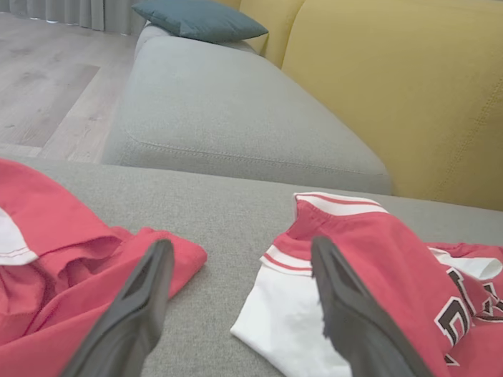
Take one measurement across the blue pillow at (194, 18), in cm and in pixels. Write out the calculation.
True size ≈ 65.1 cm
Endpoints: (132, 6), (266, 32)
Size in pixels = sqrt((266 - 132)^2 + (32 - 6)^2) = 136 px
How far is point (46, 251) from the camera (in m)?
0.212
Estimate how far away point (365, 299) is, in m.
0.079
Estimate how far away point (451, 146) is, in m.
0.644
